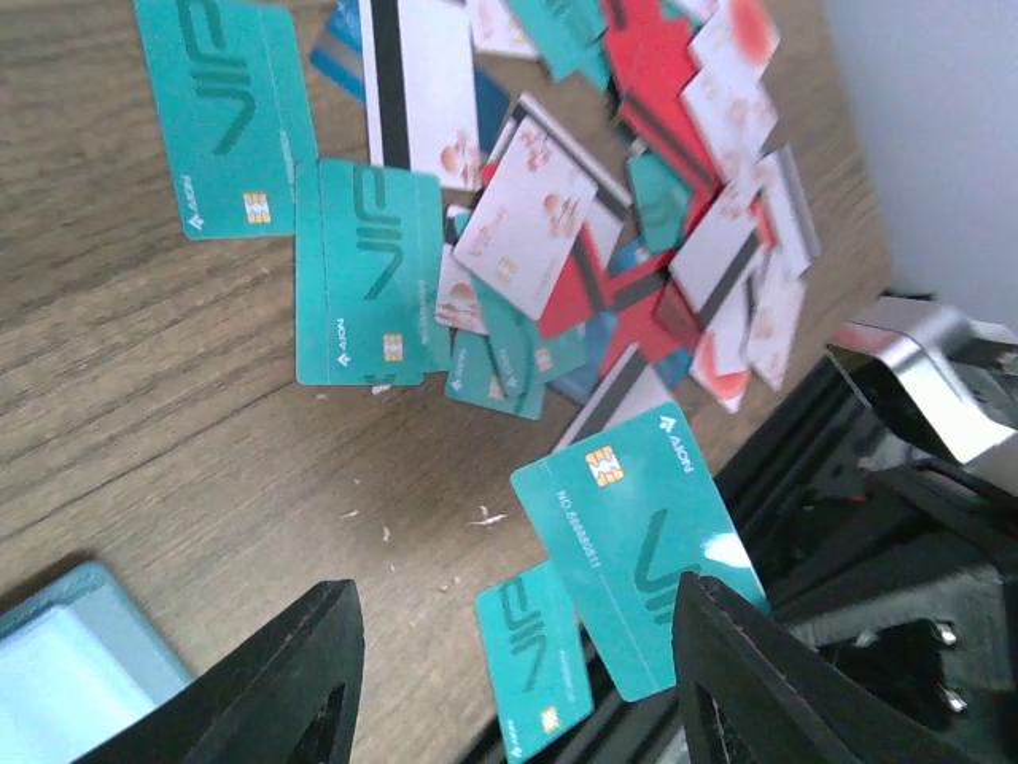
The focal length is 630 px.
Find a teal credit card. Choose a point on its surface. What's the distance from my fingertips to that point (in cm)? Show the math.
Where the fingertips would meet: pixel (519, 614), depth ≈ 9.5 cm
Teal credit card: pixel (225, 59), depth ≈ 22.4 cm
Forward = object depth − fingertip depth = 22.4 − 9.5 = 12.9 cm
Right of the fingertips ≈ -10.6 cm
Down from the fingertips ≈ -15.4 cm
Total distance = √(forward² + right² + down²) = √(12.9² + (-10.6)² + (-15.4)²) = 22.7 cm
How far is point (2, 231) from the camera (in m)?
0.185
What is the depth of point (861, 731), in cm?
5.3
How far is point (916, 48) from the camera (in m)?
0.498
